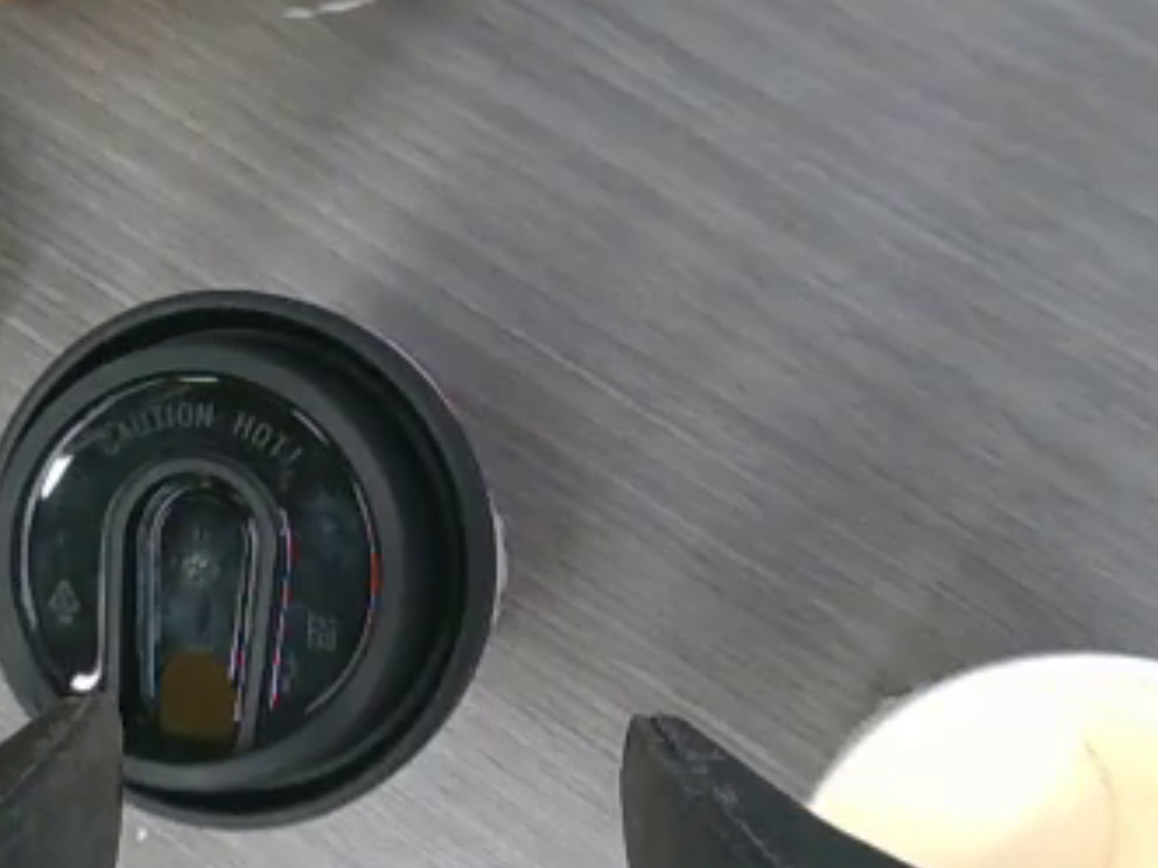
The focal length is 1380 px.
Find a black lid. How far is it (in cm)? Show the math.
Pixel: (232, 512)
Opposite edges: (39, 383), (441, 720)
Span in the image = sqrt((441 - 39)^2 + (720 - 383)^2) = 525 px
Physical span ≈ 8.6 cm
Depth = focal length * physical span / span in the image = 1380 * 8.6 / 525 = 22.6 cm
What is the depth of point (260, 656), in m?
0.214
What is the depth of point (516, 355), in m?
0.330
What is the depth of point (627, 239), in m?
0.323
